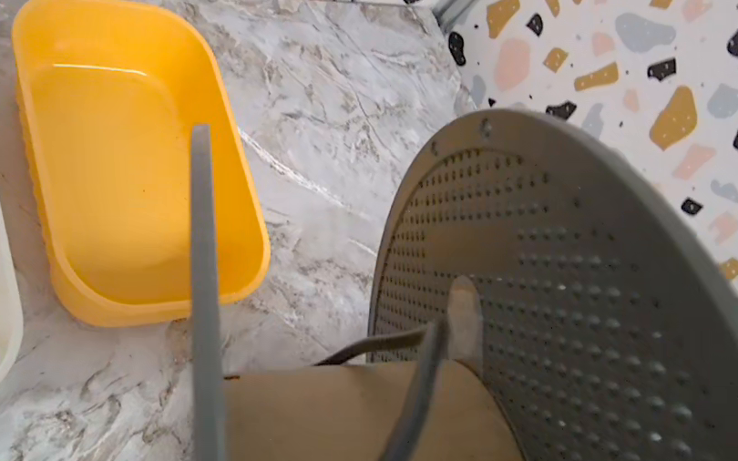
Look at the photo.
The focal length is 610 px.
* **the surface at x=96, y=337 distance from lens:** 16.1 in
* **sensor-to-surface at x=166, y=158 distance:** 20.1 in
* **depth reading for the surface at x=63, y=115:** 18.2 in
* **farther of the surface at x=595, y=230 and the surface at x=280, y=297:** the surface at x=280, y=297
